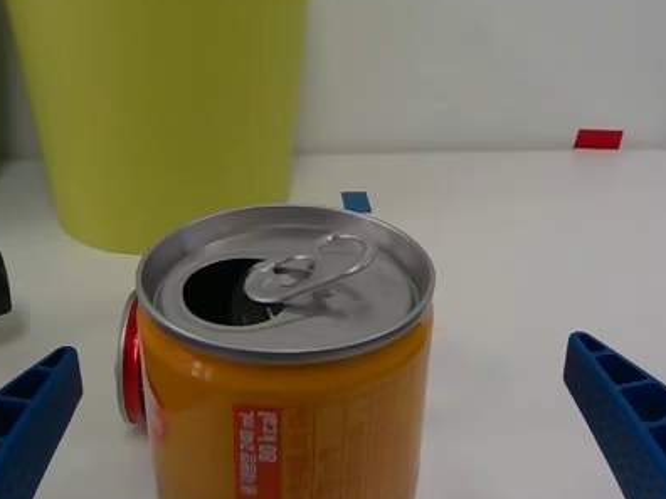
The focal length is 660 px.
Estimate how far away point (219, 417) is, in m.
0.099
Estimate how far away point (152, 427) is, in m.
0.114
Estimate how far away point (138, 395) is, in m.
0.240
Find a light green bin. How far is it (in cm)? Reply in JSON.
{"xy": [150, 34], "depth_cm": 34.2}
